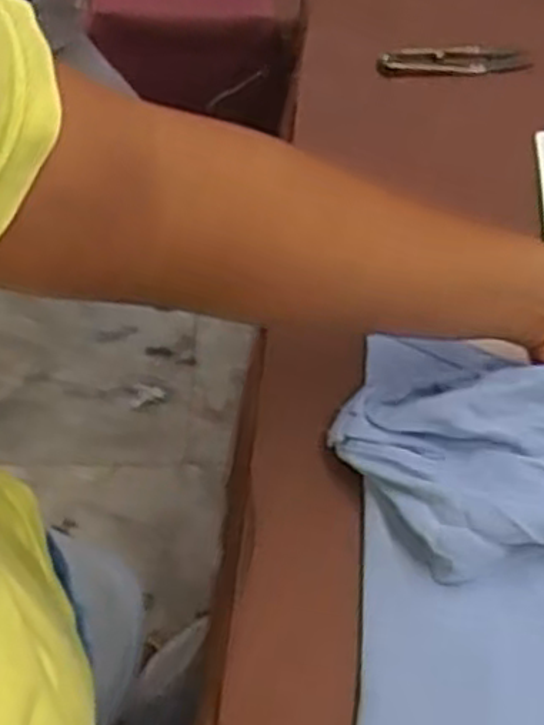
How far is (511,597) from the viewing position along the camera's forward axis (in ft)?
1.427

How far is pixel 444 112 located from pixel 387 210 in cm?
26.6

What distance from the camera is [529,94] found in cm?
61.0

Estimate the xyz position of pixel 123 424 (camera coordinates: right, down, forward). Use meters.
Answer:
(-0.222, 0.092, 1.432)

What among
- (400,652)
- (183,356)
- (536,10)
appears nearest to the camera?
(400,652)

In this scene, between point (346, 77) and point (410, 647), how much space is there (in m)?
0.363

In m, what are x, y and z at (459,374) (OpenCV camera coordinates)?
(0.097, 0.006, 0.476)

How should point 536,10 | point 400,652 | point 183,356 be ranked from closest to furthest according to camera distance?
point 400,652 → point 536,10 → point 183,356

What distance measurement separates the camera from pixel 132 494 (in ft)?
4.549

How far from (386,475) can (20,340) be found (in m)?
1.155

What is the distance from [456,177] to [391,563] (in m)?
0.289

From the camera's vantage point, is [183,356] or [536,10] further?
[183,356]

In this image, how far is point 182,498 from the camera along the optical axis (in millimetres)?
1387

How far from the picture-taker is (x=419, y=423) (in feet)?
1.504

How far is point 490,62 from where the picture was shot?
0.616 metres

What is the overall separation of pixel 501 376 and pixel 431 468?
57mm

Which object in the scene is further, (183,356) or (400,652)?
(183,356)

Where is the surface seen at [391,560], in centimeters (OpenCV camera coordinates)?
(5.8, 9.5, 45.5)

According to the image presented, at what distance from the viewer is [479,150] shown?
2.000ft

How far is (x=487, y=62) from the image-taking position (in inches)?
24.21

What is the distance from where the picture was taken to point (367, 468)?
0.460 metres

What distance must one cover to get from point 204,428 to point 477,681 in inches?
40.19
